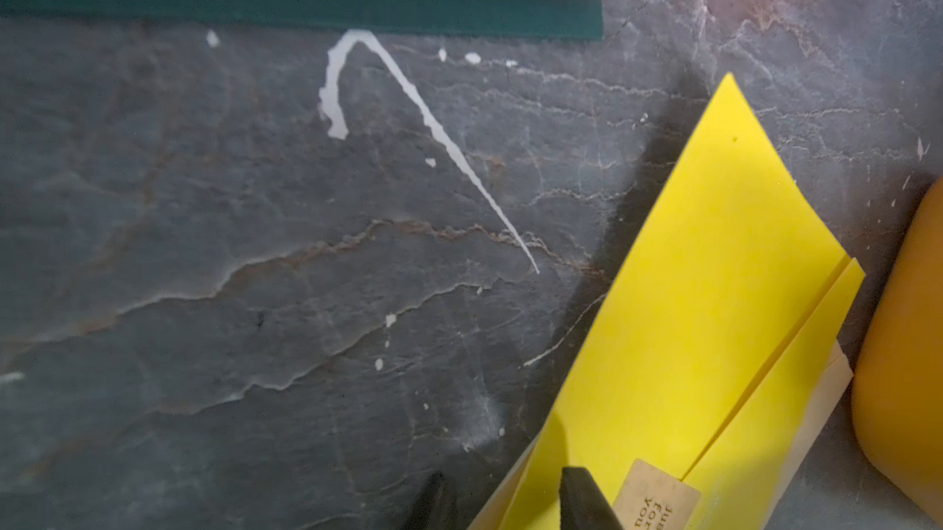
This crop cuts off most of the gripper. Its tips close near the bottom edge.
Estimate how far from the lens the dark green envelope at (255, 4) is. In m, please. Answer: 0.072 m
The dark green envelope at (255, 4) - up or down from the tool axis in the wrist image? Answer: up
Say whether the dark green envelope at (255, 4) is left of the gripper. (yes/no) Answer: yes
